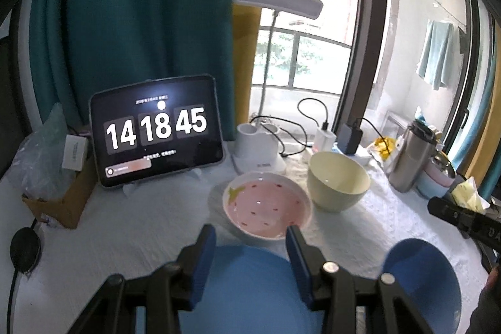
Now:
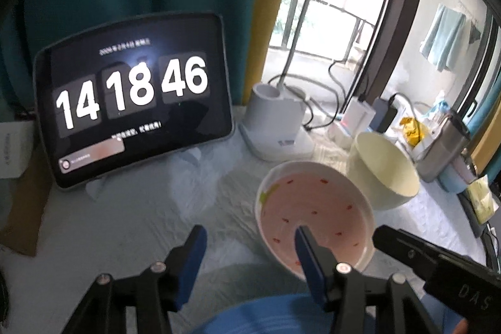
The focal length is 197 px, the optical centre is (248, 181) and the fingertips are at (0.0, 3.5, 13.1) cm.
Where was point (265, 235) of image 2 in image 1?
[234, 220]
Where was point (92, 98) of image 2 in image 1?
[131, 131]
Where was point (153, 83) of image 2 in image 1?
[171, 125]
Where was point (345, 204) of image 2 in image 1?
[294, 201]
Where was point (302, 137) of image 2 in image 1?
[276, 161]
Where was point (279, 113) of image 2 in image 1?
[256, 144]
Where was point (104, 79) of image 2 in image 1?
[139, 120]
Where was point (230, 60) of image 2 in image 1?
[222, 109]
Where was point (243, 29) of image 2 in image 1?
[229, 86]
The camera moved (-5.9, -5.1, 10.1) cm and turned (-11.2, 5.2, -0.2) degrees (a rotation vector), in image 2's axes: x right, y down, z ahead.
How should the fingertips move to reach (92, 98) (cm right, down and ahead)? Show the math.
Match in image 1: (131, 131)
Lens distortion: too large to triangulate
Depth ≈ 14.8 cm
Right of the camera ≈ -16.8 cm
Down from the camera ≈ -9.0 cm
Offset = (right, down, depth) - fingertips = (-16.8, -9.0, 14.8) - (0.0, 3.5, 13.1) = (-16.8, -12.5, 1.7) cm
If I closed now, would that point be between the fingertips? no
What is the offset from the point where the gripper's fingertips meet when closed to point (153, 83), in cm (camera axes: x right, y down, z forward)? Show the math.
Match in image 1: (171, 125)
Lens distortion: too large to triangulate
Depth ≈ 18.1 cm
Right of the camera ≈ -10.5 cm
Down from the camera ≈ -10.8 cm
Offset = (right, down, depth) - fingertips = (-10.5, -10.8, 18.1) - (0.0, 3.5, 13.1) = (-10.5, -14.3, 5.0) cm
If I closed now, would that point be between the fingertips? no
